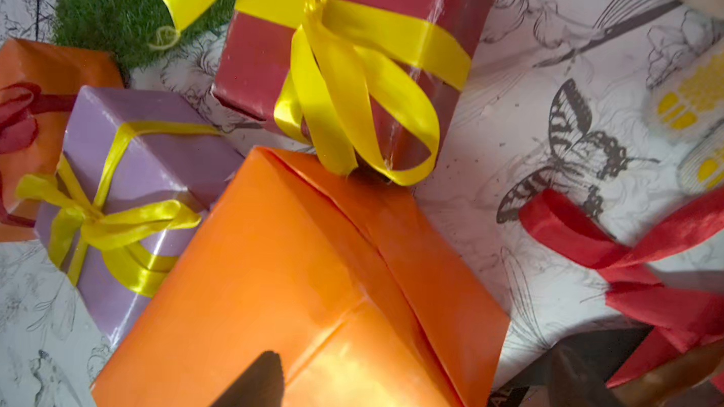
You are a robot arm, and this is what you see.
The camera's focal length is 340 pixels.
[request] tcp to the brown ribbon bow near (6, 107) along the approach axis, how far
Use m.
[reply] 0.207 meters ahead.
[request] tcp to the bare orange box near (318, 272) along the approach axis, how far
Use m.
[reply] 0.044 meters ahead.
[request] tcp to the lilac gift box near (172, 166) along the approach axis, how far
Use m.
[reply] 0.142 meters ahead.
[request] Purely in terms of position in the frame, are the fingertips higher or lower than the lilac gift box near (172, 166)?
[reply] In the frame, the fingertips appear lower than the lilac gift box near (172, 166).
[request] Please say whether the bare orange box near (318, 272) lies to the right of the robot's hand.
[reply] no
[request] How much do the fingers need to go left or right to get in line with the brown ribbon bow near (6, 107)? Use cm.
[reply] 33.3 centimeters to the left to line up with the brown ribbon bow near (6, 107).
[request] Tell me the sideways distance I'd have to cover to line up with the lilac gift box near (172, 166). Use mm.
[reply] I'd say 161 millimeters to the left.
